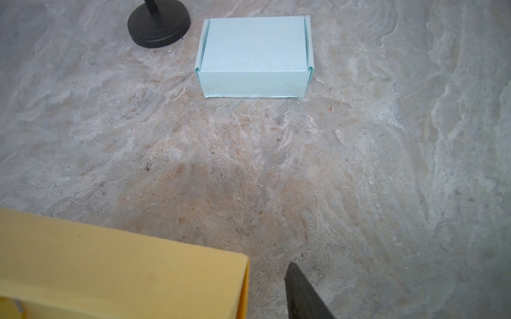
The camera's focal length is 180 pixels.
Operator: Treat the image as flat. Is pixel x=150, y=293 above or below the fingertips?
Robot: below
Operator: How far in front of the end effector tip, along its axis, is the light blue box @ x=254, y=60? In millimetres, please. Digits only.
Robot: 216
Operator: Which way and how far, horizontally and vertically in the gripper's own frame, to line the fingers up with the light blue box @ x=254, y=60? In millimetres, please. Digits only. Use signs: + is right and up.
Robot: (14, 104)
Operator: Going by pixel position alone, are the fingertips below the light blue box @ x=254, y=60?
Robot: yes
